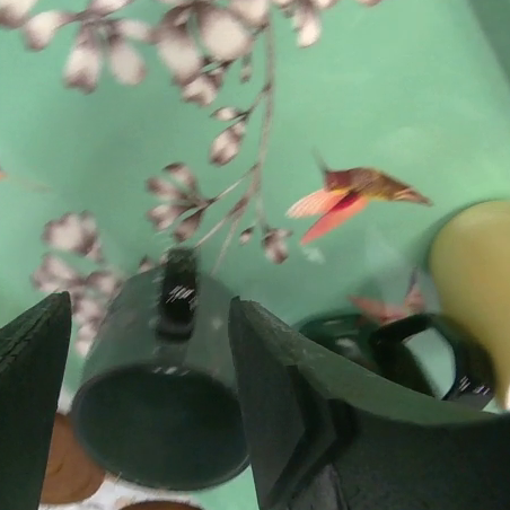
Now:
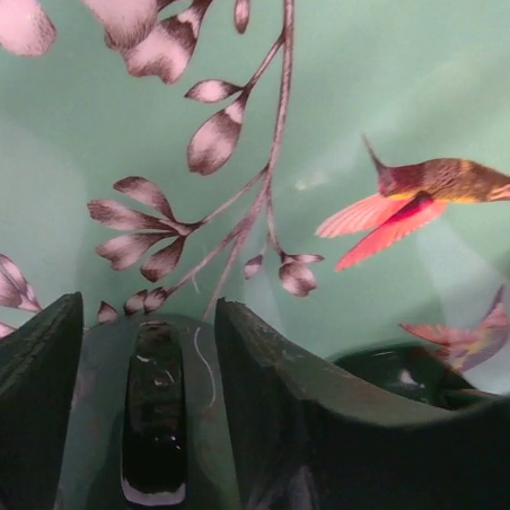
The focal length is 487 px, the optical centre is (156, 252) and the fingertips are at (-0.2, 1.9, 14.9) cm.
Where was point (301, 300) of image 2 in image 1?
[278, 267]
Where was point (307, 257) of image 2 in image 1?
[282, 232]
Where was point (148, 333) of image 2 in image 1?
[175, 266]
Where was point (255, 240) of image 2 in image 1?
[248, 216]
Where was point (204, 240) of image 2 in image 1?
[216, 213]
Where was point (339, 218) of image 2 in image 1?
[301, 204]
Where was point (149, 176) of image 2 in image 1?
[186, 163]
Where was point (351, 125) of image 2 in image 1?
[308, 142]
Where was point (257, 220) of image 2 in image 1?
[250, 201]
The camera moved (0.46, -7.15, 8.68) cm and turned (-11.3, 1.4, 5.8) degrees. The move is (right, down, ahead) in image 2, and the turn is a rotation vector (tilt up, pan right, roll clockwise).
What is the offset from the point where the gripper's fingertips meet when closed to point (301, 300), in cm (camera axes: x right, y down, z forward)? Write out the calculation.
Match in image 1: (278, 267)
Lens distortion: small
With the camera's turn undone = (278, 267) rotated by (11.3, -1.4, -5.8) degrees = (263, 159)
Disparity in y = 159 - 300 = -141 px
Pixels from centre = 159 - 252 = -93 px
Depth = (focal length × move down - pixels from centre × move ahead) / disparity = (487 × (-7.15) - (-93) × 8.68) / (-141) = (-3482.05 - (-807.24)) / (-141) = -2674.81 / (-141) = 19.0 cm
Right of the camera = (x - centre x) × depth / focal length = (301 - 156) × 19.0 / 487 = 5.7 cm
Down from the camera = (y - centre y) × depth / focal length = (300 - 252) × 19.0 / 487 = 1.9 cm
Offset = (right, down, depth) - fingertips = (5.7, 1.9, 19.0) - (-0.2, 1.9, 14.9) = (5.9, 0.0, 4.1) cm
Between the fingers? no
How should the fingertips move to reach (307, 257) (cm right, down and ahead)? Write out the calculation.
Match in image 1: (282, 232)
Lens distortion: small
With the camera's turn undone = (282, 232) rotated by (11.3, -1.4, -5.8) degrees = (265, 122)
Disparity in y = 122 - 257 = -135 px
Pixels from centre = 122 - 252 = -130 px
Depth = (focal length × move down - pixels from centre × move ahead) / disparity = (487 × (-7.15) - (-130) × 8.68) / (-135) = (-3482.05 - (-1128.4)) / (-135) = -2353.65 / (-135) = 17.4 cm
Right of the camera = (x - centre x) × depth / focal length = (307 - 156) × 17.4 / 487 = 5.4 cm
Down from the camera = (y - centre y) × depth / focal length = (257 - 252) × 17.4 / 487 = 0.2 cm
Offset = (right, down, depth) - fingertips = (5.4, 0.2, 17.4) - (-0.2, 1.9, 14.9) = (5.6, -1.7, 2.5) cm
Between the fingers? no
